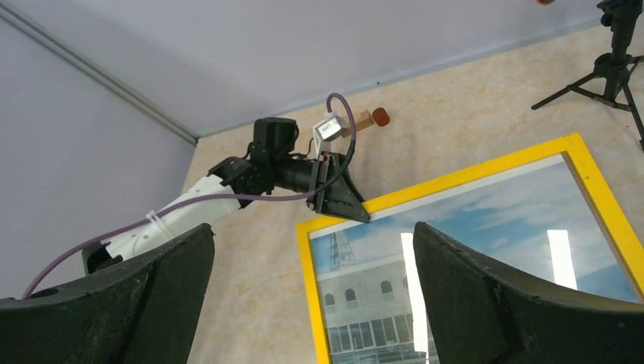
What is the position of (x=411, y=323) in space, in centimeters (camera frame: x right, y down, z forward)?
(12.9, 20.2, 47.4)

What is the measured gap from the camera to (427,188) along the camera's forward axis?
0.534 m

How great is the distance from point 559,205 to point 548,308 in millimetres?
493

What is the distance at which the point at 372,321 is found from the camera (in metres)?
0.495

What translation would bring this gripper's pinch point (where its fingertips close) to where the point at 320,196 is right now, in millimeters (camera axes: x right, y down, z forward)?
(0, 0, 378)

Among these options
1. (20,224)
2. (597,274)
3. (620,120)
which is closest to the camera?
(597,274)

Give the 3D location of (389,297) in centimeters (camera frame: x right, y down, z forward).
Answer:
(10.3, 17.2, 49.7)

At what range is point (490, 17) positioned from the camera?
1.980 ft

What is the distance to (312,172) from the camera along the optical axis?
0.530 meters

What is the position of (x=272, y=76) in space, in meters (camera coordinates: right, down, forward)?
(-0.123, -0.265, 0.804)

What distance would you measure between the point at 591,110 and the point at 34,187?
108.2cm

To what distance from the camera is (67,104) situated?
791 mm

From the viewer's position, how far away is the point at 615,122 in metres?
0.479

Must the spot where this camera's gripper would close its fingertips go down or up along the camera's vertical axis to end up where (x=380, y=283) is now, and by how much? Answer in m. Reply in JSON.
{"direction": "down", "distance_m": 0.133}

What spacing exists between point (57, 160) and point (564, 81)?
105.8 centimetres

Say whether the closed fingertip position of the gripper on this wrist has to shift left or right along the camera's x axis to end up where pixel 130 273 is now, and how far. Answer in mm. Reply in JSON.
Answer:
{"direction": "left", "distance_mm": 47}

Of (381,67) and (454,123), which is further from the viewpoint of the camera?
(381,67)

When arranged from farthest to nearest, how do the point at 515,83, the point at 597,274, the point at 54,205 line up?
the point at 54,205, the point at 515,83, the point at 597,274

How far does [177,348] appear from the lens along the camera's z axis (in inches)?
4.27

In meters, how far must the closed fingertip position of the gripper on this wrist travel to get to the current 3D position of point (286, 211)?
0.583

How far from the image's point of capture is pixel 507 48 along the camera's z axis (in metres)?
0.630

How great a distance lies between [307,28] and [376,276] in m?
0.507

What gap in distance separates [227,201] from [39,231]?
1.744 ft

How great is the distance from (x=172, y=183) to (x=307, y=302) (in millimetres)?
639

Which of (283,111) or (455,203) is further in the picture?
(283,111)

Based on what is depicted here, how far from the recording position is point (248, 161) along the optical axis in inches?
20.94

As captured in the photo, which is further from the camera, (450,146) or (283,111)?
(283,111)
